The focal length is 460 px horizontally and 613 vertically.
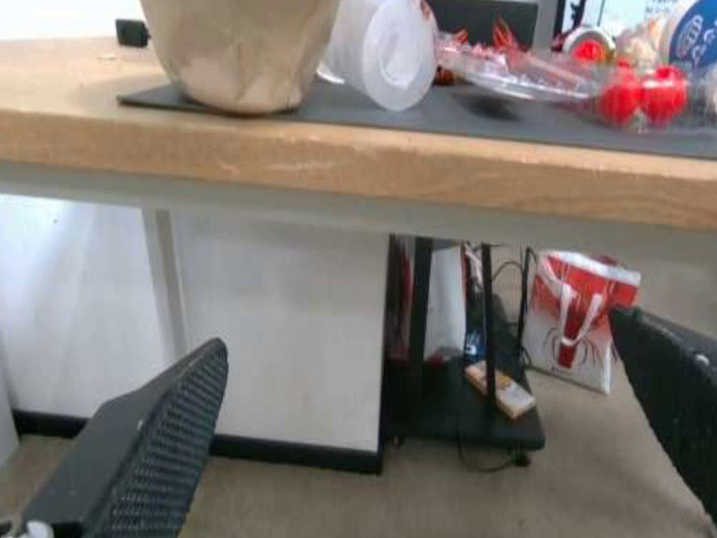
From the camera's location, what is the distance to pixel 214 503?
101.6cm

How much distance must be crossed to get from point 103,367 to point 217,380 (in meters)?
1.140

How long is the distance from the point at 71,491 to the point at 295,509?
101.7 cm

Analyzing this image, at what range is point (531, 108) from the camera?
1.112 ft

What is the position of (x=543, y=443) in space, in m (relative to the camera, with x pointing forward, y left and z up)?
(1.107, -0.459, -0.325)

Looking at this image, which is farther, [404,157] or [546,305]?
[546,305]

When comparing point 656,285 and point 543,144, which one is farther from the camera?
point 656,285

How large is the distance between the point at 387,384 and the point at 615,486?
1.962ft

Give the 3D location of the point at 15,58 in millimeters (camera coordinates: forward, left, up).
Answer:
(450, 322, 148)

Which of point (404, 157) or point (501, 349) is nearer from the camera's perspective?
point (404, 157)

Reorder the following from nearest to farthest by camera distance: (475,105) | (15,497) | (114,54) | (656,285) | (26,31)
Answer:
(475,105), (114,54), (26,31), (15,497), (656,285)

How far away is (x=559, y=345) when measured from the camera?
1398 millimetres

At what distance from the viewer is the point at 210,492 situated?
3.411 ft

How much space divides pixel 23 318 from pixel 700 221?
4.136 feet

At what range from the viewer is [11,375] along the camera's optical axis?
1.114 meters

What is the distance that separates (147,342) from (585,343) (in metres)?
1.206

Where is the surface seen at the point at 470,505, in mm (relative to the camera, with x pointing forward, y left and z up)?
(1038, -260, -411)

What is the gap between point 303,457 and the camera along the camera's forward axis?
1.101 metres

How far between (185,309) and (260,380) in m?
0.201

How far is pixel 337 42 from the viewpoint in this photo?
320 mm

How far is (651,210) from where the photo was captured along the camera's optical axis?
0.734 feet

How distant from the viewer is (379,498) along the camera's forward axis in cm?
104.4

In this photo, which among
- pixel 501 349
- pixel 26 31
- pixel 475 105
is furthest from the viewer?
pixel 501 349
